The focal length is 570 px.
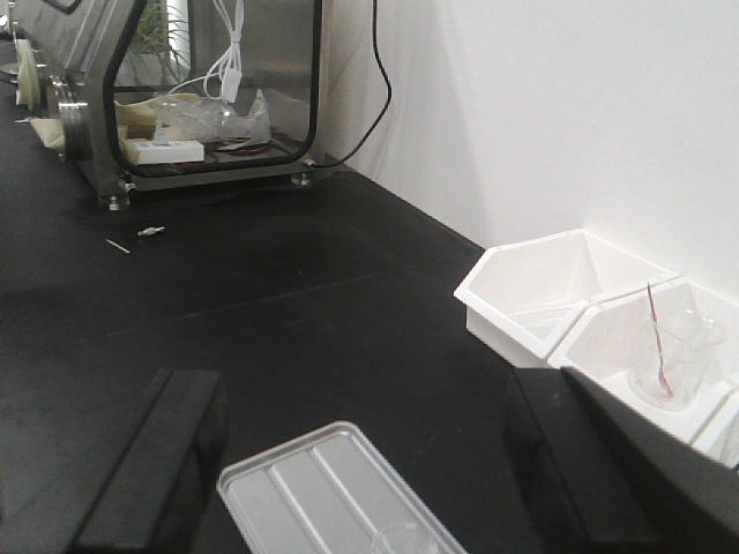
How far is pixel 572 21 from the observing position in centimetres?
79.2

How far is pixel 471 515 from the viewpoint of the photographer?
0.525m

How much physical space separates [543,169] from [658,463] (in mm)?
846

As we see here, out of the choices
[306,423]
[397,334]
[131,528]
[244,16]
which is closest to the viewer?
[131,528]

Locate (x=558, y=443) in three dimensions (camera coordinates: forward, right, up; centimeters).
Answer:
(9.5, 3.1, -3.1)

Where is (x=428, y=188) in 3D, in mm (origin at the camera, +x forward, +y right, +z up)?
(1103, 114, 134)

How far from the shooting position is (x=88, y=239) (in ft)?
2.983

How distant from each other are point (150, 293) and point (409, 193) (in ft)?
1.822

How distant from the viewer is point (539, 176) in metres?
0.885

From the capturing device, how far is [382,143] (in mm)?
1193

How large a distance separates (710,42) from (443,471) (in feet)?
1.833

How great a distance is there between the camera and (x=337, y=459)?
0.568 metres

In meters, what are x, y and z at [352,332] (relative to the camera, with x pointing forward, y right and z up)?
(0.774, -0.023, -0.102)

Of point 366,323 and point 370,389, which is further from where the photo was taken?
point 366,323

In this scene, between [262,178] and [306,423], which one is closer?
[306,423]

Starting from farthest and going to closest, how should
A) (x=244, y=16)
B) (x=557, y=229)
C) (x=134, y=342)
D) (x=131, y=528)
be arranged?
(x=244, y=16) → (x=557, y=229) → (x=134, y=342) → (x=131, y=528)

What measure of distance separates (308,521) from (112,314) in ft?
1.301

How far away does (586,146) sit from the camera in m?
0.810

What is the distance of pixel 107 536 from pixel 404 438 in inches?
22.07

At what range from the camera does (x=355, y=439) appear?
0.591m

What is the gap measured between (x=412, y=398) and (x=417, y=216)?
551 millimetres

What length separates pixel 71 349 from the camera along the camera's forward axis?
0.677 metres

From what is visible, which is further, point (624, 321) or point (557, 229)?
point (557, 229)
